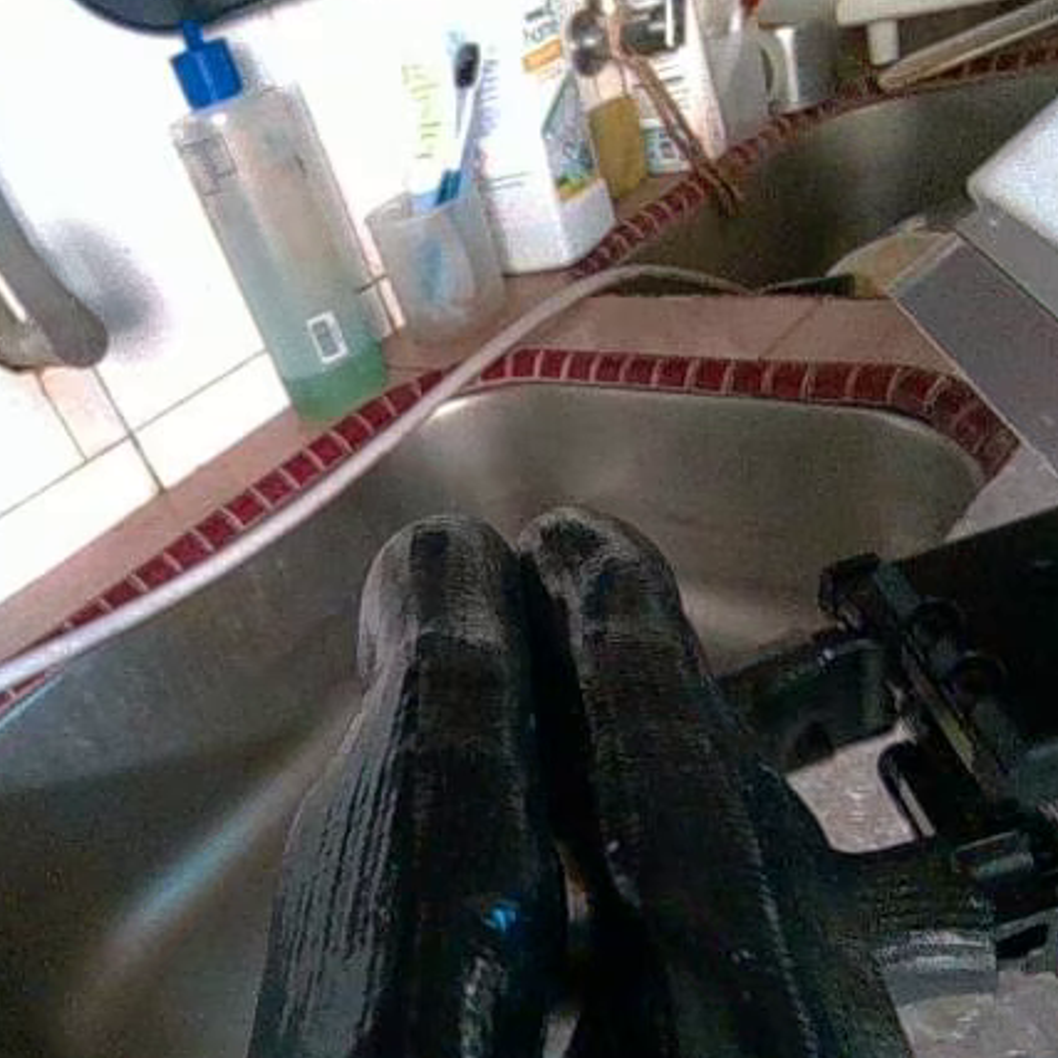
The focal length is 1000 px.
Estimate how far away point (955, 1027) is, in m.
0.173
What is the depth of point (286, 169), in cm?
52.3
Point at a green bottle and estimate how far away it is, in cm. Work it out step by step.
Position in the image: (281, 239)
Edge pixels: (201, 42), (362, 399)
Apparent size = sqrt((362 - 201)^2 + (399 - 42)^2) = 392 px
True size ≈ 20.0 cm
Depth = focal length * true size / apparent size = 1000 * 20.0 / 392 = 51.0 cm
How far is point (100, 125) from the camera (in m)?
0.511
